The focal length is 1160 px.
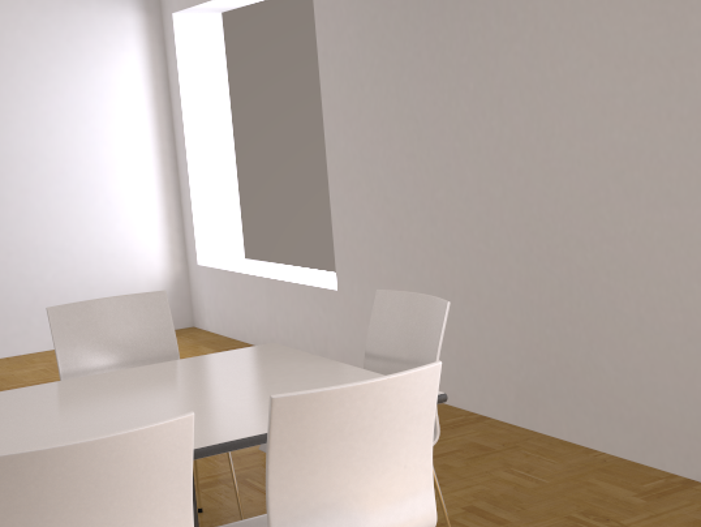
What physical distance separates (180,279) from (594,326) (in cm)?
497

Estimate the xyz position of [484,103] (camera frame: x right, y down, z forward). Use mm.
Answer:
(646, -770, 5562)

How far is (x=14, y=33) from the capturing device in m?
8.64

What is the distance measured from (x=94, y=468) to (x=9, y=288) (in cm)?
657

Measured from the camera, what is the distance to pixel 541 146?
17.1ft

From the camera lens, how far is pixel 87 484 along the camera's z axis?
98.0 inches

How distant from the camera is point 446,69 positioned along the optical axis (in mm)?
5810

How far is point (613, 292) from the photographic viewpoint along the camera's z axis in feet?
16.1

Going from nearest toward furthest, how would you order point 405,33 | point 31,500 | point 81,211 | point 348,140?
point 31,500
point 405,33
point 348,140
point 81,211

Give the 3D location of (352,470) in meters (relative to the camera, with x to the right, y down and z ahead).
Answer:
(0.01, 0.51, 2.85)

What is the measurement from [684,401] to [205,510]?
6.62ft

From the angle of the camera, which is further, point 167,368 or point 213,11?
point 213,11

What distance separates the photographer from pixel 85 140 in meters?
8.93

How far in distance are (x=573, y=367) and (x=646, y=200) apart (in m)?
0.94

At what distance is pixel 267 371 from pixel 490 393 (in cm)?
214

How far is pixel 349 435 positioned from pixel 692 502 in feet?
6.87

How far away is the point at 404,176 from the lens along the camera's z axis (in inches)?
248

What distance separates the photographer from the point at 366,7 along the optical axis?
6.41 metres

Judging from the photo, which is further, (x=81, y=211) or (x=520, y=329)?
(x=81, y=211)

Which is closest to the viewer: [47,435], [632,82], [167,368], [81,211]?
[47,435]

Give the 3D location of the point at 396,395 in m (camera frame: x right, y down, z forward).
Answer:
(0.11, 0.32, 2.83)

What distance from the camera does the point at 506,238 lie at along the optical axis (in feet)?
18.2

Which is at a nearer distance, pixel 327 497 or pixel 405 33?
pixel 327 497
